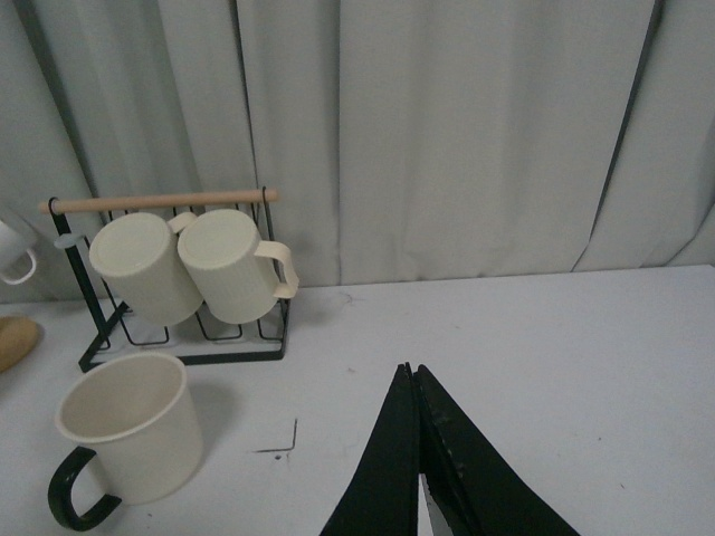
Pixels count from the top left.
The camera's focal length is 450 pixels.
Given point x=279, y=495 and point x=577, y=281, return the one closer to the camera.
Point x=279, y=495 is nearer the lens.
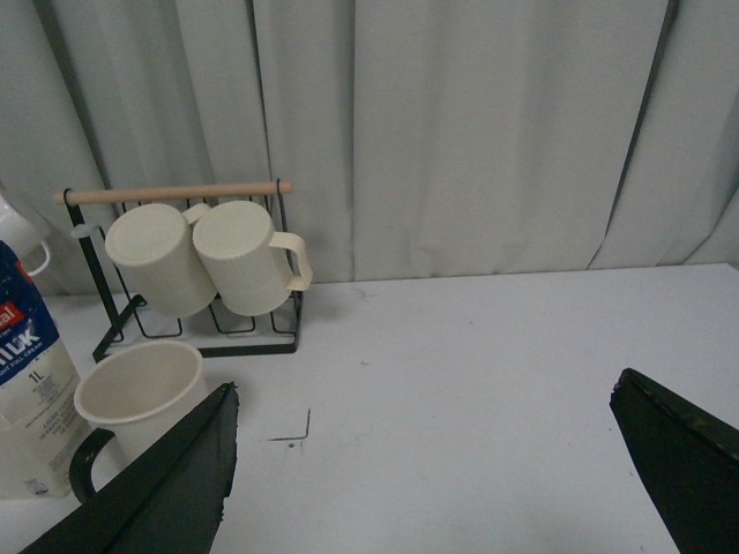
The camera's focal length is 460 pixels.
Given point x=364, y=327 and point x=333, y=90, return the one closer to the camera.
Point x=333, y=90 is nearer the lens.
